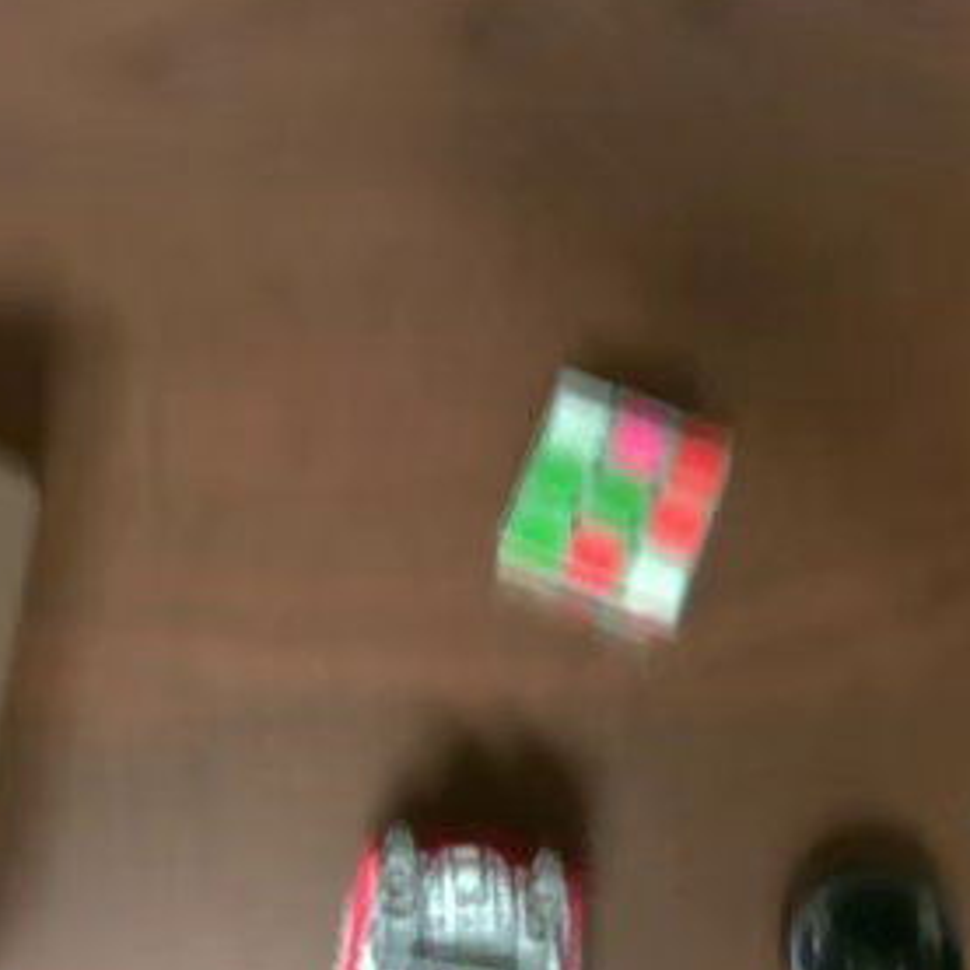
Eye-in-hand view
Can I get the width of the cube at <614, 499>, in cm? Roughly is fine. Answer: Probably around 6 centimeters.
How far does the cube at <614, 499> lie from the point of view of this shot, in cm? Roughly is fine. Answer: 34 centimeters from the camera.
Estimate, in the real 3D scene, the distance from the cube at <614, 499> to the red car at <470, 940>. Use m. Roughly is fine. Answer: 0.13 meters or so.
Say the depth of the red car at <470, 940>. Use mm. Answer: Close to 302 millimeters.
